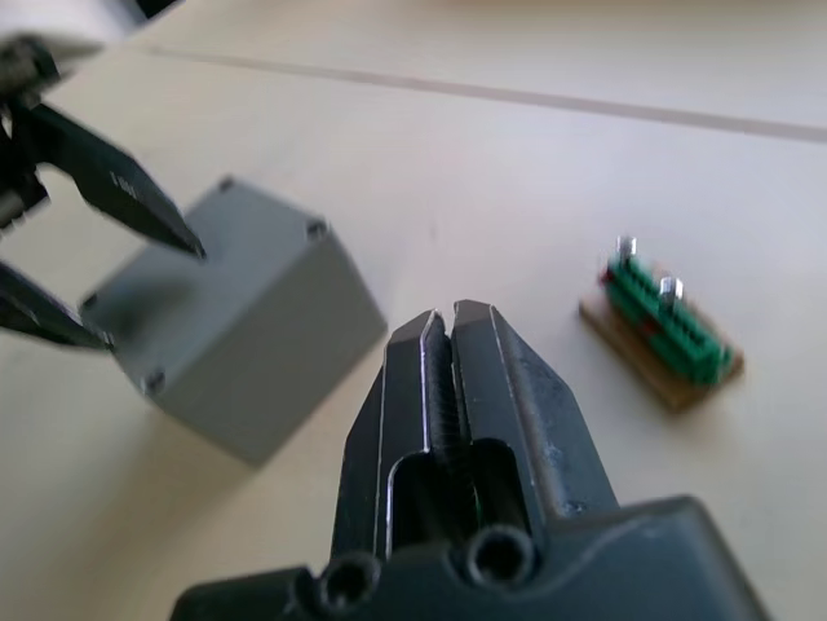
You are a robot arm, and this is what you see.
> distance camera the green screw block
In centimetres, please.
Approx. 14.5 centimetres.
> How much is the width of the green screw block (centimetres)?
Approx. 1.5 centimetres.
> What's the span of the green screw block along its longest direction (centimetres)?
Approx. 4.8 centimetres.
